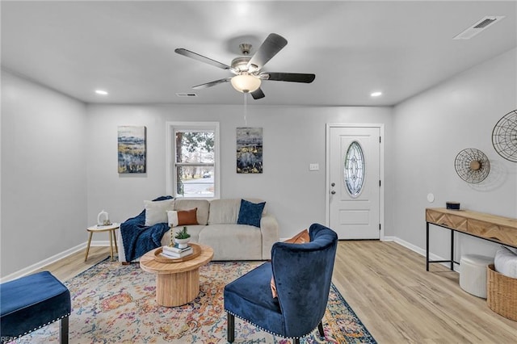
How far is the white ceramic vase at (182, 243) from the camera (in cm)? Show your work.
Edge pixels: (174, 239), (189, 239)
Actual size ≈ 16.2 cm
Size in the image = 189 − 174 = 15 px
Focal length ≈ 230 px
Depth = focal length × actual size ÷ size in the image = 230 × 16.2 ÷ 15 = 248.4 cm
